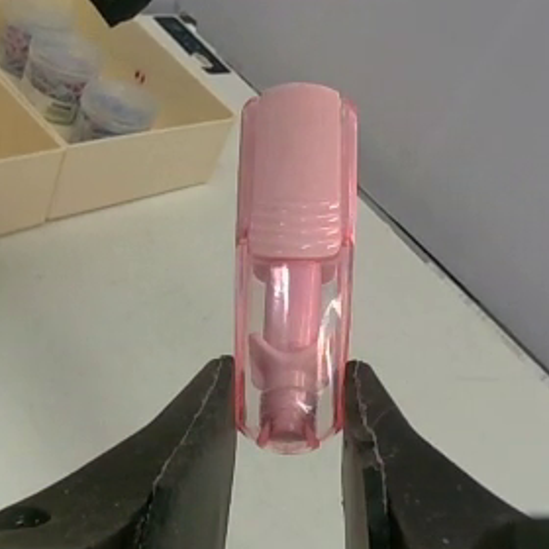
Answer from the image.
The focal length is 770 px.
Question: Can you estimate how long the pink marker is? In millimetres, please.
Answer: Approximately 68mm

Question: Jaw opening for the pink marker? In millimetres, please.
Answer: Approximately 21mm

